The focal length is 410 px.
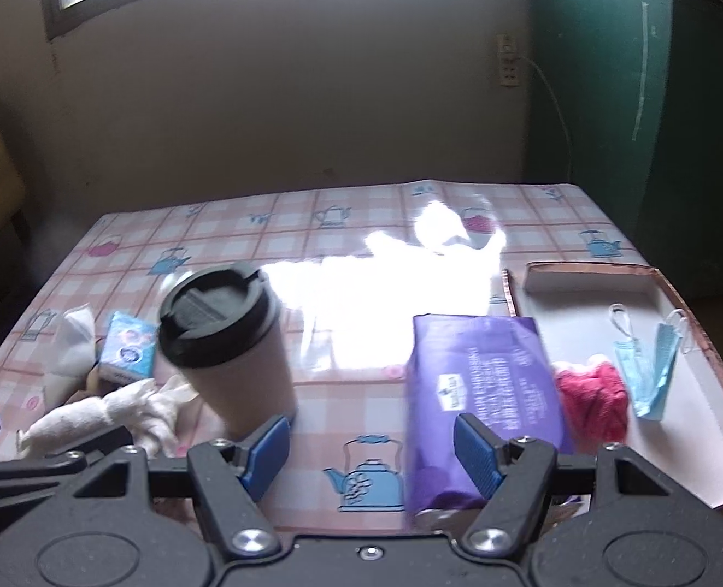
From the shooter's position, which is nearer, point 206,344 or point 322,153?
point 206,344

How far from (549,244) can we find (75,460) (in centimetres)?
52.9

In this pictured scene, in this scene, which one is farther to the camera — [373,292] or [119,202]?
[119,202]

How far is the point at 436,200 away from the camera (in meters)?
0.586

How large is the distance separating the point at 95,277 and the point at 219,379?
16.34 inches

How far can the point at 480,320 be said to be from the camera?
0.282 meters

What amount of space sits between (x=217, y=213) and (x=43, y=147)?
966 millimetres

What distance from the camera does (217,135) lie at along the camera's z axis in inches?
42.43

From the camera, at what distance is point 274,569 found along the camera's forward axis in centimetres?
4.7

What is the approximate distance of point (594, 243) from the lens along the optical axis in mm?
481

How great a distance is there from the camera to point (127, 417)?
0.841 feet

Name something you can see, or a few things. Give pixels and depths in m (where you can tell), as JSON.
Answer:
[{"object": "blue face mask", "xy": [648, 373], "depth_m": 0.286}, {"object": "purple wipes pack", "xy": [485, 384], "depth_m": 0.237}, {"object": "green door", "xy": [698, 105]}, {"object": "pink cloth", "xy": [594, 395], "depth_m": 0.251}, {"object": "shallow cardboard tray", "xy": [709, 395], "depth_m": 0.269}]

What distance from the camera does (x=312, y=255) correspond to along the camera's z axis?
496 mm

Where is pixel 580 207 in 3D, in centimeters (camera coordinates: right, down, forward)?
(33.8, -14.0, 55.7)

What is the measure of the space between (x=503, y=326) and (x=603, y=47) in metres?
0.807

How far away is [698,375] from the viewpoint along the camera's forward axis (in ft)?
0.946

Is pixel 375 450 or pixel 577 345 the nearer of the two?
pixel 375 450

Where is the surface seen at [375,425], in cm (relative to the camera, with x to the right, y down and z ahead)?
(1.0, 10.3, 30.4)
